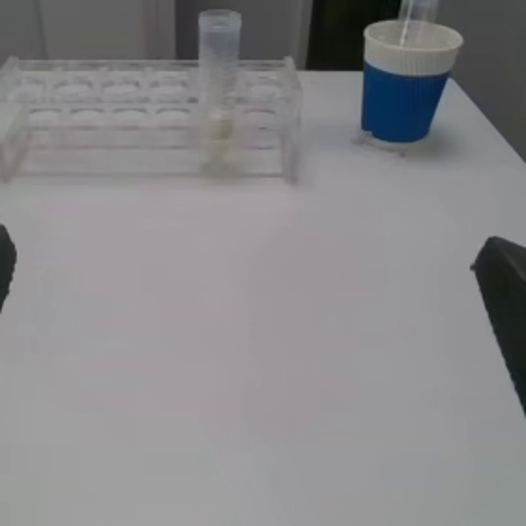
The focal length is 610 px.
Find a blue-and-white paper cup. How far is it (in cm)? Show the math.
Position in the image: (409, 68)
Opposite edges: (363, 81), (443, 84)
Size in pixels = √((443 - 363)² + (84 - 81)²) = 80 px
Actual size ≈ 6.4 cm
Distance = focal length · actual size / size in pixels = 610 · 6.4 / 80 = 48.8 cm
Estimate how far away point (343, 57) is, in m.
2.447
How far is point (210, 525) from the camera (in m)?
0.261
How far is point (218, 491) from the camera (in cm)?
27.3
